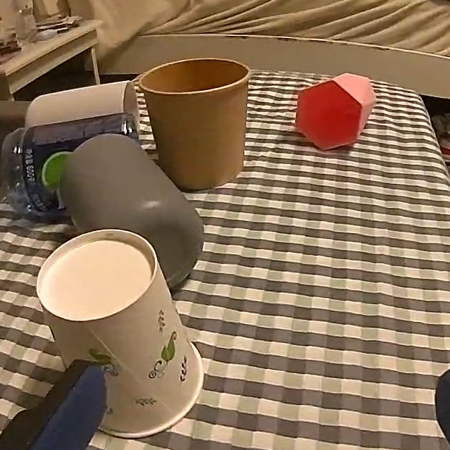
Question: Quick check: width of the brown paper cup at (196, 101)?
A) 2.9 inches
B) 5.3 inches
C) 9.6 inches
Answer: A

